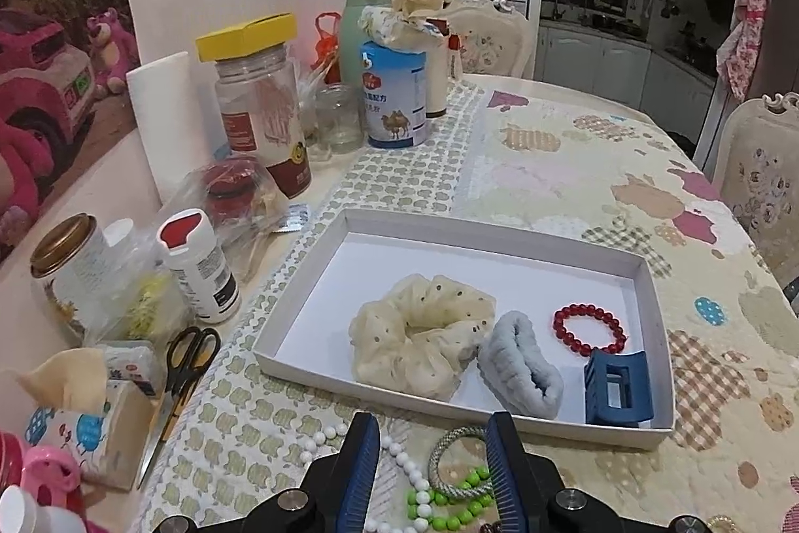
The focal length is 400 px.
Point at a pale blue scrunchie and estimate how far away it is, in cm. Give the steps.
Position in the image: (530, 388)
Edges: (494, 327), (545, 418)
Size in pixels = sqrt((545 - 494)^2 + (418 - 327)^2) = 104 px
True size: about 7.7 cm
Depth = focal length * true size / size in pixels = 400 * 7.7 / 104 = 29.6 cm
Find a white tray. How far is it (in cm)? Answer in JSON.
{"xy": [533, 273], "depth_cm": 40.8}
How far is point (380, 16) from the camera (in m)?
0.461
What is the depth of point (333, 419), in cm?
30.2
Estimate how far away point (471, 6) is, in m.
1.184
